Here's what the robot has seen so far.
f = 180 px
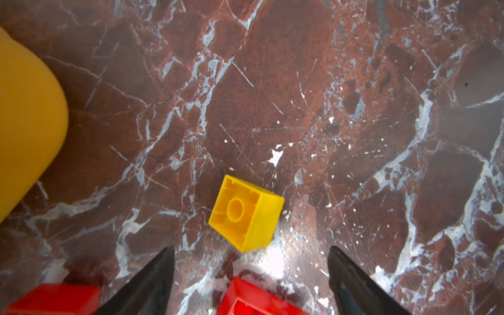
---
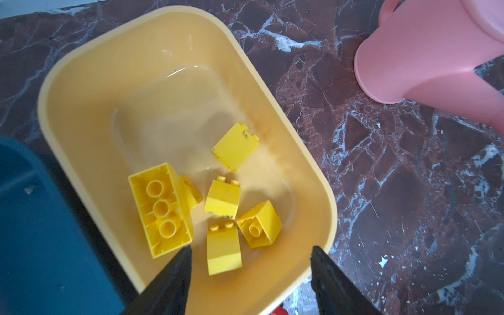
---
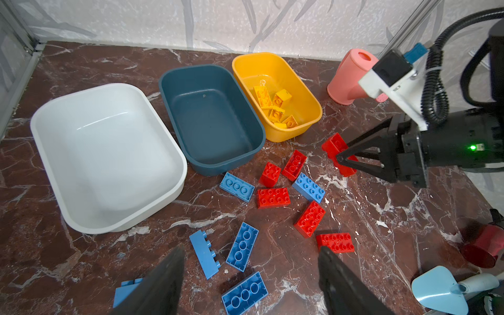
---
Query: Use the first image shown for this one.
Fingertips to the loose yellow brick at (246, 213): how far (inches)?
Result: 0.9 inches
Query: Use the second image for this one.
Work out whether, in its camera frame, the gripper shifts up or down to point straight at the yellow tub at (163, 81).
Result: up
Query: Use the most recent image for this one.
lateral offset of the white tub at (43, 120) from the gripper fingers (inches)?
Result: left: 12.9 inches
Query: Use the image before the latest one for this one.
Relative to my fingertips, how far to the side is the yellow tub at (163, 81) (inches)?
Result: left: 3.9 inches
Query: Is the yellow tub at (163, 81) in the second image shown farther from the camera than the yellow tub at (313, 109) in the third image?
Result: no
